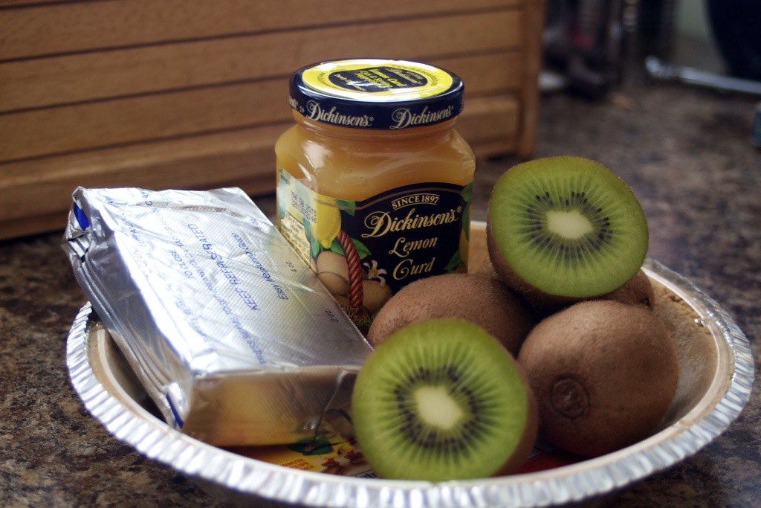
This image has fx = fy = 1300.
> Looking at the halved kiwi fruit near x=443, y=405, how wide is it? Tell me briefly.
Around 48 mm, I'd say.
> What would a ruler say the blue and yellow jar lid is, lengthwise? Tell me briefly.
Around 59 mm, longest side.
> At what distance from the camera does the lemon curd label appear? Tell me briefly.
Roughly 455 mm from the viewpoint.
